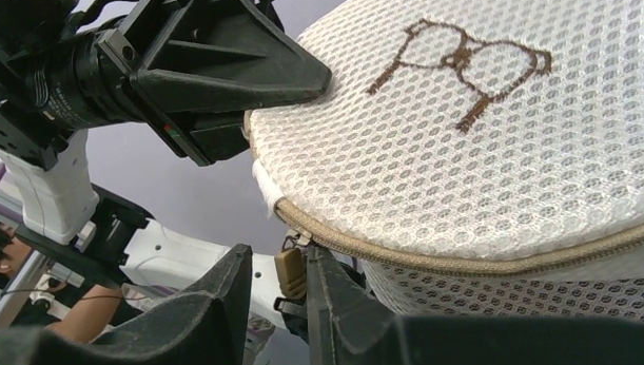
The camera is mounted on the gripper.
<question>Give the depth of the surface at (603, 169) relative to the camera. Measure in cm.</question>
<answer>It's about 10.3cm away.</answer>
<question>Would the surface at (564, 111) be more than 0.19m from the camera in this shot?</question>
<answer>No</answer>
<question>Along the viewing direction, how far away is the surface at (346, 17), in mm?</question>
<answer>Somewhere near 194mm.</answer>
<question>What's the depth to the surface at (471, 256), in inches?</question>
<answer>Depth: 4.1in.</answer>
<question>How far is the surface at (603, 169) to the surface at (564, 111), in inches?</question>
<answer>My estimate is 0.8in.</answer>
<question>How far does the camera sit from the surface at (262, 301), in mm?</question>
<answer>The depth is 447mm.</answer>
